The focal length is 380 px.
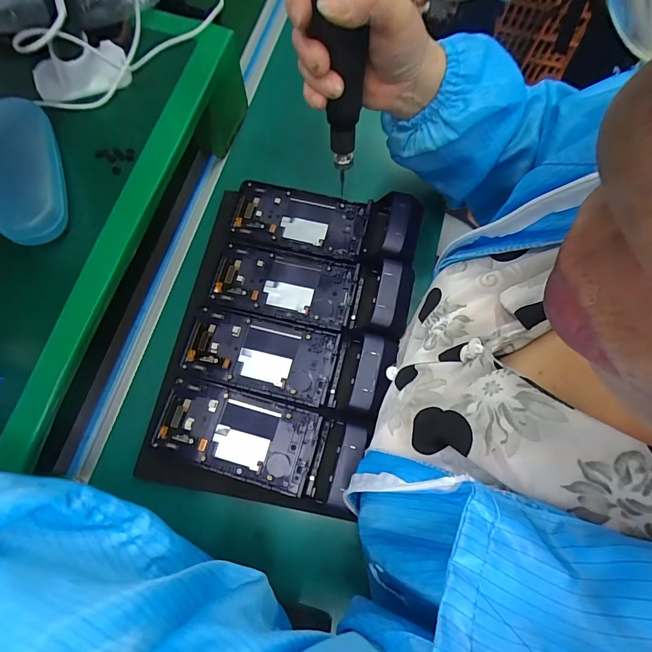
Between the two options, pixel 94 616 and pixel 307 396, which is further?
pixel 307 396

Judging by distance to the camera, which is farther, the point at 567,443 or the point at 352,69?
the point at 352,69

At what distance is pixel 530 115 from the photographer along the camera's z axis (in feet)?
1.146

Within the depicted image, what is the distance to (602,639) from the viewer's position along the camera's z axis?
12.7 cm

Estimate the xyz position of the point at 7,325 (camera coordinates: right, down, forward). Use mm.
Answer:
(-315, -1, 379)

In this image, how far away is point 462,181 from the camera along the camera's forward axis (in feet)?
1.289

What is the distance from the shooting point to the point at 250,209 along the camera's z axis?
0.481 metres

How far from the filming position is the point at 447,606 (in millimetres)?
126

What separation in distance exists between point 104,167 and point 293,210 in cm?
20.6

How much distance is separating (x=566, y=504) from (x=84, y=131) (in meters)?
0.522

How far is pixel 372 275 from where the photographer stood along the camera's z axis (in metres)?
0.453

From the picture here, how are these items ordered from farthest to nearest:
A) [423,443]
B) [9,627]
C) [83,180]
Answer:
[83,180] → [423,443] → [9,627]

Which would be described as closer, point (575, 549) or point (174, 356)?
point (575, 549)

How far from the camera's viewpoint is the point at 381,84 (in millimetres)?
315

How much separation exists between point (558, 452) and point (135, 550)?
0.262 m

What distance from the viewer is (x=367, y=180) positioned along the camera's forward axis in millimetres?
599

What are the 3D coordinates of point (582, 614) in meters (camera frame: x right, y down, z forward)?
(0.090, 0.101, 0.134)

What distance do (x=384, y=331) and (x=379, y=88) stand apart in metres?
0.216

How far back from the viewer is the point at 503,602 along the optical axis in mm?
133

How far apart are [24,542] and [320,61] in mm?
364

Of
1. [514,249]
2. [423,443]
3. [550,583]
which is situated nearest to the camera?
[550,583]

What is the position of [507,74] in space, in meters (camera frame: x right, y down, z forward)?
(0.153, -0.212, 0.322)

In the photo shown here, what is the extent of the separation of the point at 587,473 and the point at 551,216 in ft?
0.512
